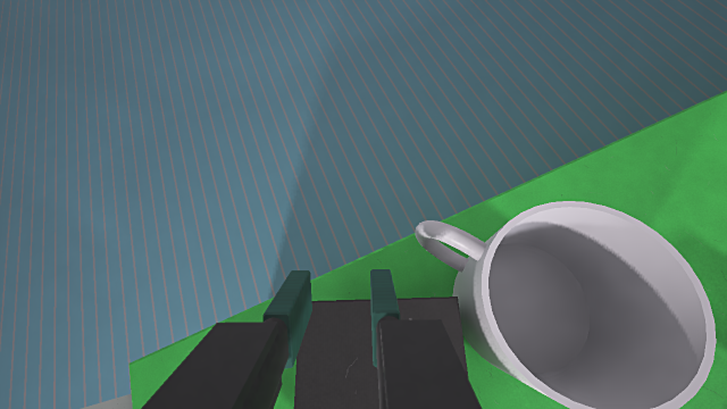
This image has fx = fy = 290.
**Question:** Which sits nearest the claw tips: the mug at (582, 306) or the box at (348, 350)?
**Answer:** the box

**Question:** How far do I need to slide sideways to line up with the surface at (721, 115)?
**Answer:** right by 11.2 in

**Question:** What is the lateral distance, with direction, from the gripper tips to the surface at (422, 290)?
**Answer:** right by 2.0 in

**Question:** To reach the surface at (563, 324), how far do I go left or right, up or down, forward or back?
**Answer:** right by 5.4 in, down by 1.8 in, forward by 1.9 in

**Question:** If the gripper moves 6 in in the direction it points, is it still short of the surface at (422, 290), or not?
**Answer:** no

